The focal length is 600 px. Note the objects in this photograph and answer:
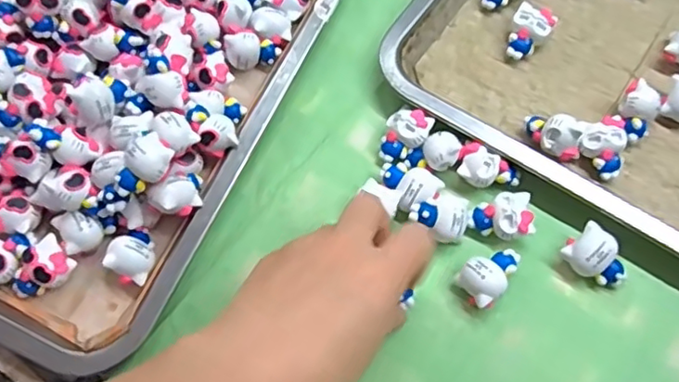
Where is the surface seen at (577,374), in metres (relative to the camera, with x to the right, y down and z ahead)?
(0.121, 0.093, 0.307)

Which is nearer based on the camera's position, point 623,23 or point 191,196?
point 191,196

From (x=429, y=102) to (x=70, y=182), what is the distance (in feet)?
0.669

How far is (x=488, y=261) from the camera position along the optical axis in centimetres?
31.6

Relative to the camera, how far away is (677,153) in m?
0.350

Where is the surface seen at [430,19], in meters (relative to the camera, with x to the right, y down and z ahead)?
(0.059, -0.110, 0.384)

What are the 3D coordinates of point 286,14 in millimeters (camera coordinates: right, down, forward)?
(-34, -113, 386)

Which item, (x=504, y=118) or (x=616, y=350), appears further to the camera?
(x=504, y=118)

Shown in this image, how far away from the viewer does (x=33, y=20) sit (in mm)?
375

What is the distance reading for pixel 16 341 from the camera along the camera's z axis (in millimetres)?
319

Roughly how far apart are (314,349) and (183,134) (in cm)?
15.2

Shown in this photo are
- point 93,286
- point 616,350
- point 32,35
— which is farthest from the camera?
point 32,35

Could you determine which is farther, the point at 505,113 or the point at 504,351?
the point at 505,113

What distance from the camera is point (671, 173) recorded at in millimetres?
344

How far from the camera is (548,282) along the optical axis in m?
0.326

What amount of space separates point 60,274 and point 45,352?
4.2 cm

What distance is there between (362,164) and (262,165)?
0.198 feet

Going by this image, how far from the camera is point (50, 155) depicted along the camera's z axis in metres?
0.339

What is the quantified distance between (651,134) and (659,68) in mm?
47

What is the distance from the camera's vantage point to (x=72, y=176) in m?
0.327

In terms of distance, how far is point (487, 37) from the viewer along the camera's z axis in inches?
15.34

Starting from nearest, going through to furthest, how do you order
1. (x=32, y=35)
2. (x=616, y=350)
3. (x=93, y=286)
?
(x=616, y=350), (x=93, y=286), (x=32, y=35)

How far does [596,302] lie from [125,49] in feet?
1.019
